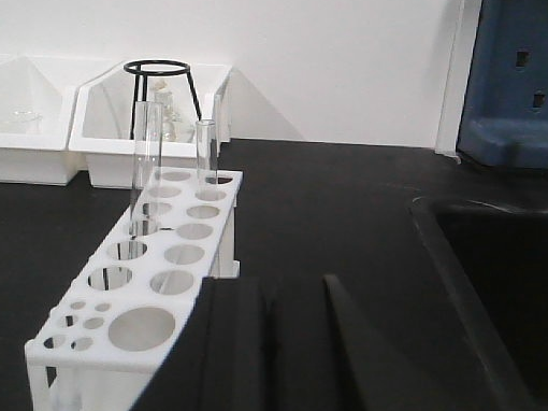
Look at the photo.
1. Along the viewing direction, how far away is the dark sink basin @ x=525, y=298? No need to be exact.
About 66 cm from the camera.
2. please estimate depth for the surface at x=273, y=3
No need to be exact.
It's roughly 73 cm from the lens.
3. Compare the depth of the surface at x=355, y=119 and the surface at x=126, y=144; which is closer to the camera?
The surface at x=126, y=144, by the look of it.
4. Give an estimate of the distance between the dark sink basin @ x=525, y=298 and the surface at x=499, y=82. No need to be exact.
~29 cm
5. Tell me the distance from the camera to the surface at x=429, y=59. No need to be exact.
Approximately 76 cm.
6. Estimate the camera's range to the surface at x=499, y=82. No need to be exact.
It's roughly 74 cm from the lens.
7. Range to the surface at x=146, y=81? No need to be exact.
62 cm, roughly.
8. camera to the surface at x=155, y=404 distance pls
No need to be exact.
Around 8 cm.
